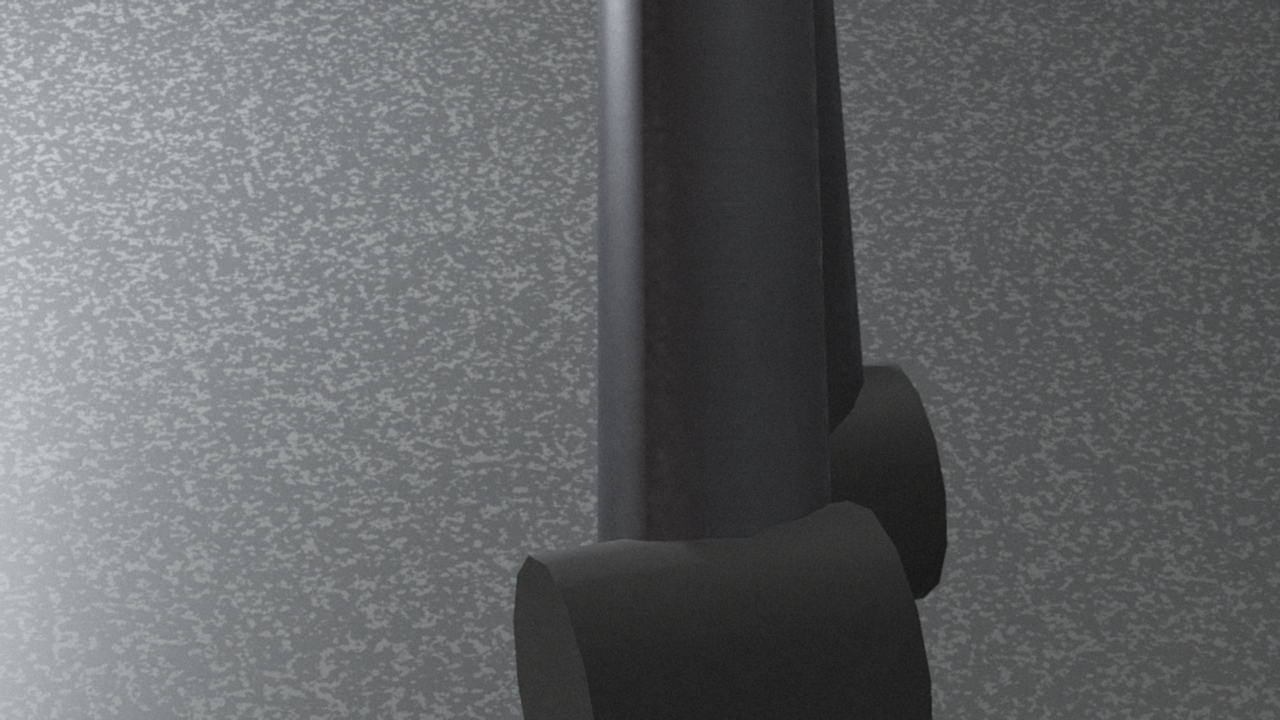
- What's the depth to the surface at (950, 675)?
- 1.22 m
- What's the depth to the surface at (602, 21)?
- 0.91 m
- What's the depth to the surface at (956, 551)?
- 1.28 m
